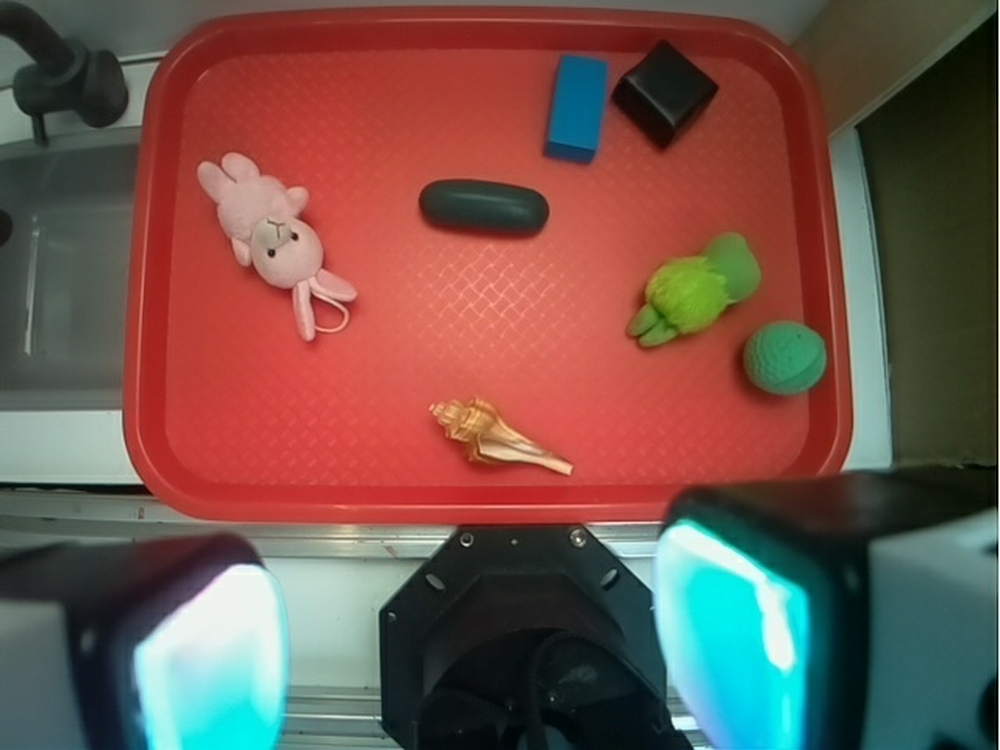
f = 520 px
How far does the pink bunny at pixel (275, 239) lie from the point of view of this shot? Answer: 25.7 cm
In the real world, how wide is the blue block at pixel (575, 108)? Answer: 3.0 cm
Give me the direct distance from the green plush toy at pixel (694, 289) to the red tray at pixel (174, 405). Answer: 29.2 cm
How wide does the hand have to open to take the black block at pixel (664, 92)? Answer: 4.6 cm
Determine whether the teal ball at pixel (783, 358) is narrower than 10 cm. Answer: yes
